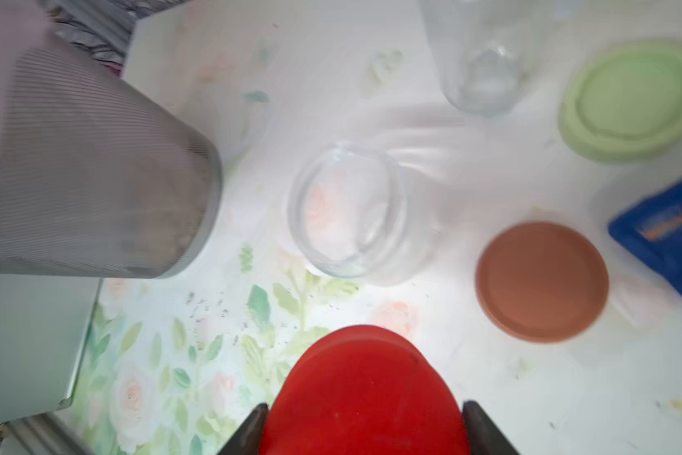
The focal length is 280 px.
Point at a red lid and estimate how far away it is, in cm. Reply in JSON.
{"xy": [365, 427], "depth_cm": 7.3}
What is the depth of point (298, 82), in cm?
35.3
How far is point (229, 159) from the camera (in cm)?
38.1
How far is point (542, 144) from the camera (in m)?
0.23
